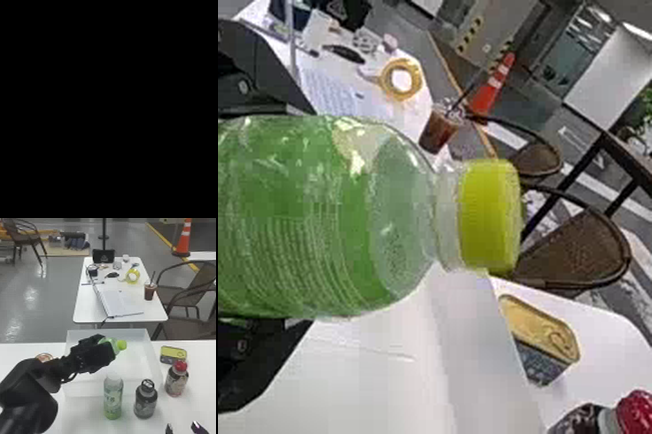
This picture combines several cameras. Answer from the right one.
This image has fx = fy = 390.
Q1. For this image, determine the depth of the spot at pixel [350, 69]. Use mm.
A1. Roughly 1207 mm.

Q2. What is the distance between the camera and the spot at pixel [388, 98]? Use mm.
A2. The camera is 1186 mm from the spot at pixel [388, 98].

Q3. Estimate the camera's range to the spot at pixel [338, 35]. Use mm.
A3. 1406 mm, roughly.

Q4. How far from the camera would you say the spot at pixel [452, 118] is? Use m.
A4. Depth: 0.983 m.

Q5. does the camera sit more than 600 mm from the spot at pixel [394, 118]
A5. Yes.

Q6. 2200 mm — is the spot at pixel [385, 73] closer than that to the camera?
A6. Yes.

